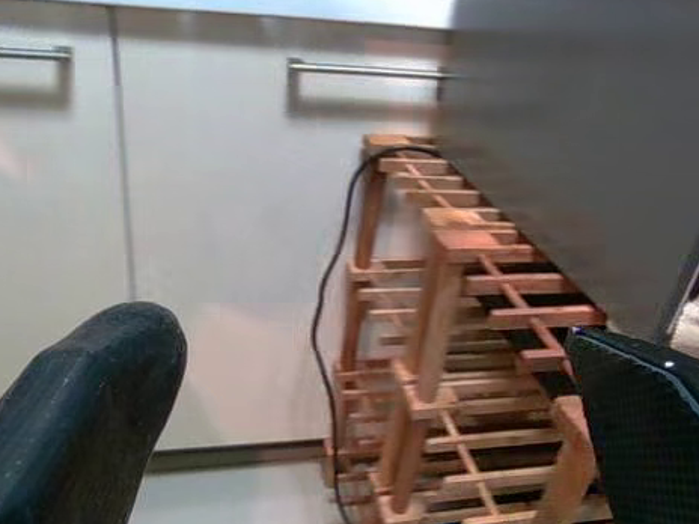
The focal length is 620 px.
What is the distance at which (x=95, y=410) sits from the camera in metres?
0.067

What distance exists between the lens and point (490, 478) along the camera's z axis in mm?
549

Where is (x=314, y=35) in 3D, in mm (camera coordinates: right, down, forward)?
(-41, -251, 684)

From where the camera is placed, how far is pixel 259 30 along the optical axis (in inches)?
26.39

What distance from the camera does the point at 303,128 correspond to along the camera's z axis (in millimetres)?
736

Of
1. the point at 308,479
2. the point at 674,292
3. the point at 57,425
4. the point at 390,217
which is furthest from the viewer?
the point at 308,479

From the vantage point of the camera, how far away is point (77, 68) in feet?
2.128

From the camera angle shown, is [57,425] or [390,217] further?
[390,217]

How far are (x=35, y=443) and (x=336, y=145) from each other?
71.4cm

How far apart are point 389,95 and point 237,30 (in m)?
0.191

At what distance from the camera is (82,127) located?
683 millimetres

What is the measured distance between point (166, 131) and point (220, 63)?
0.101 metres

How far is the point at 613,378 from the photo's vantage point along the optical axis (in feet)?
0.294

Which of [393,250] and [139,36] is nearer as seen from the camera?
[139,36]

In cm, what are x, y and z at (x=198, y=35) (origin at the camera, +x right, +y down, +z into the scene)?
(-16.5, -24.4, 65.9)

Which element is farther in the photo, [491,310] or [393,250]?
[393,250]

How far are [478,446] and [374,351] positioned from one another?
339 mm

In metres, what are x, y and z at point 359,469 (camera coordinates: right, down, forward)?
(0.013, 0.321, 0.935)

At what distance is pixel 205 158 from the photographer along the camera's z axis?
0.730 metres

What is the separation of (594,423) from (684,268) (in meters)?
0.309

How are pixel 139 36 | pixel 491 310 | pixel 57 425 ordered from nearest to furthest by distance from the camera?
pixel 57 425, pixel 491 310, pixel 139 36

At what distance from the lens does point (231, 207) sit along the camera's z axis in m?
0.771

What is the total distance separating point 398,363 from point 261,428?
42.1cm
